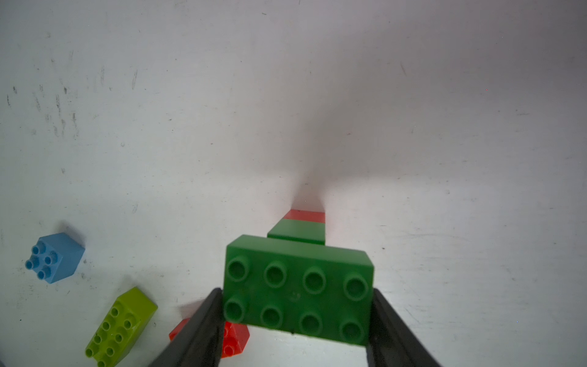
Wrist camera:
Tell me the distance from the viewpoint to the spot at pixel column 272, row 183. Report lengths in inches. Digits only.
7.5
Give me the range from the camera to the spot at pixel column 219, row 257. Report lengths in inches. Digits only.
7.8
Straight-line distance, the spot at pixel column 456, row 333 to the spot at pixel column 430, row 216, in inches? Digits only.
3.8
How far off is the spot at pixel column 219, row 257 from the spot at pixel column 489, row 237, in inches? Digits only.
9.3
Where along the depth axis is the spot at pixel column 196, row 162, counting from the camera, in inches? Digits only.
7.9
How much distance separates the camera from the spot at pixel column 430, row 216, in inches? Digits only.
6.9
Quick one: depth of the spot at pixel column 456, row 333, in inches? Digits only.
6.9
